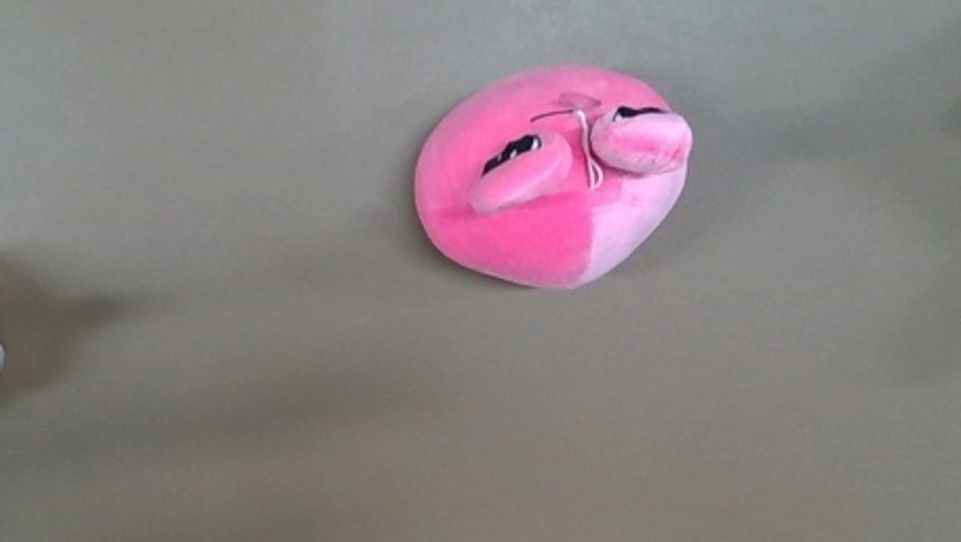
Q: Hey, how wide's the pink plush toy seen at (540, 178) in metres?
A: Approximately 0.170 metres
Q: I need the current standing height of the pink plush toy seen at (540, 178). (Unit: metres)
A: Approximately 0.188 metres
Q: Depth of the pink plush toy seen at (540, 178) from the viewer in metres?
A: Approximately 0.460 metres
